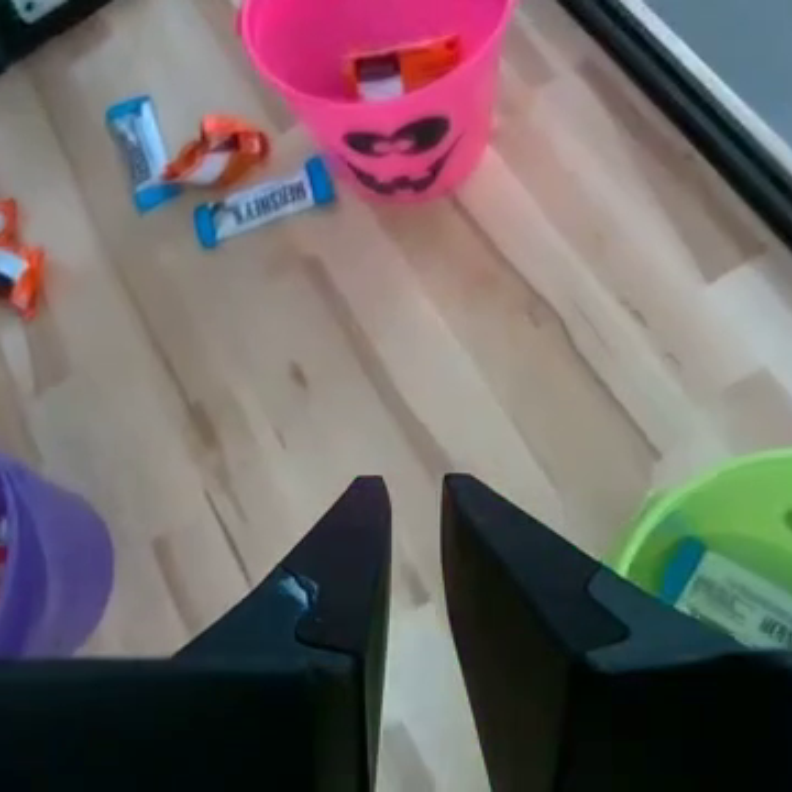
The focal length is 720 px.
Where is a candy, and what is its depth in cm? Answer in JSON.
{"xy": [273, 199], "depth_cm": 46.7}
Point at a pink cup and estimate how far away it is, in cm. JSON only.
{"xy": [401, 144], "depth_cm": 38.6}
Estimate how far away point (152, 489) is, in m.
0.436
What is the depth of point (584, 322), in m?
0.412
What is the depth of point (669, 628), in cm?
6.3
